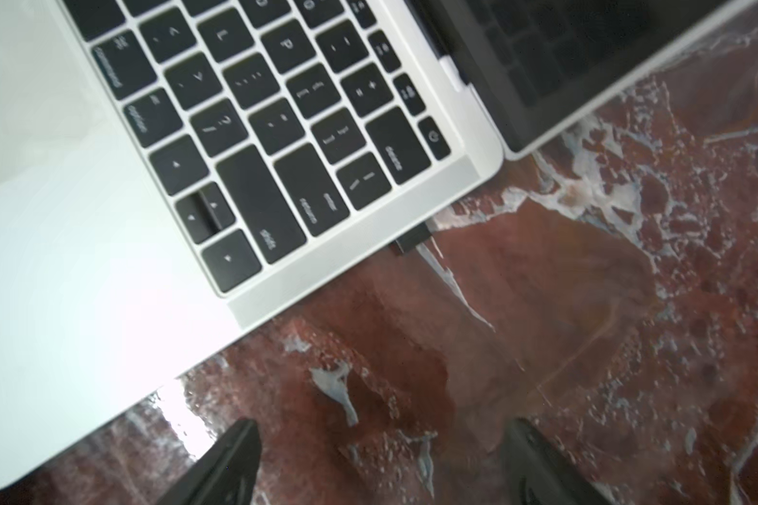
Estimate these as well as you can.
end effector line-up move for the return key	0.03 meters left, then 0.05 meters up
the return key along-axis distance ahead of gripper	0.05 meters
